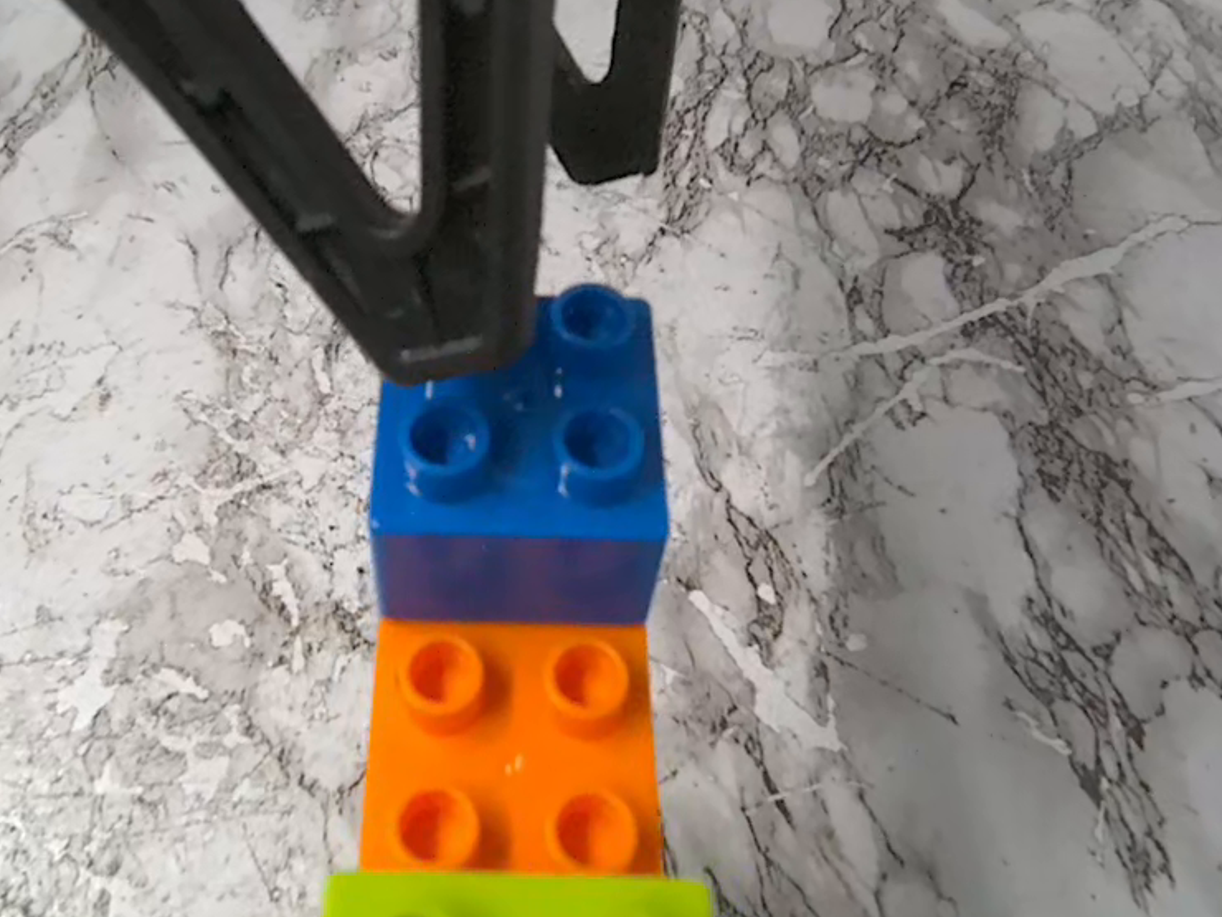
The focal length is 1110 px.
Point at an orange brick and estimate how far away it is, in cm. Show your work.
Position in the image: (512, 770)
Edges: (371, 745), (655, 751)
Apparent span = sqrt((655 - 371)^2 + (751 - 745)^2) = 284 px
Physical span ≈ 2.9 cm
Distance from the camera = focal length * physical span / apparent span = 1110 * 2.9 / 284 = 11.3 cm
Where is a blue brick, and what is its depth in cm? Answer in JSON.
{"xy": [522, 516], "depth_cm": 11.1}
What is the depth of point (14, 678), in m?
0.264
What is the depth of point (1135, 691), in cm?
26.7
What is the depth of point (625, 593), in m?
0.115
